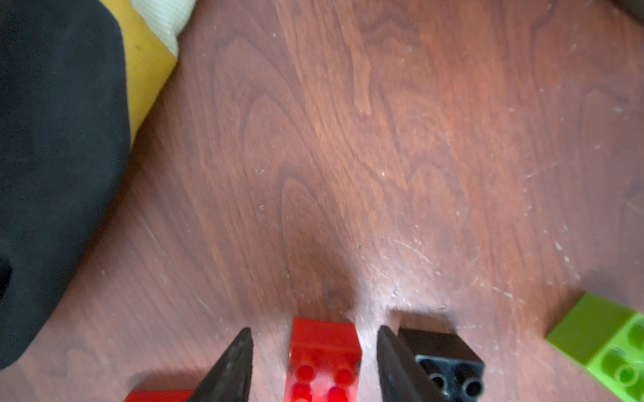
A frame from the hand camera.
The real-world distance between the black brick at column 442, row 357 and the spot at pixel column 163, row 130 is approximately sixteen centimetres.
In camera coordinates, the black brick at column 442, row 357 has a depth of ten centimetres.
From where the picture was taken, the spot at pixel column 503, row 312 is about twelve centimetres away.
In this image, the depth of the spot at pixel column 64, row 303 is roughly twelve centimetres.
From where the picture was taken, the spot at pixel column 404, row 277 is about twelve centimetres away.
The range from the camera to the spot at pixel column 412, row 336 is eleven centimetres.
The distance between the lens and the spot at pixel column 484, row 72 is eleven centimetres.
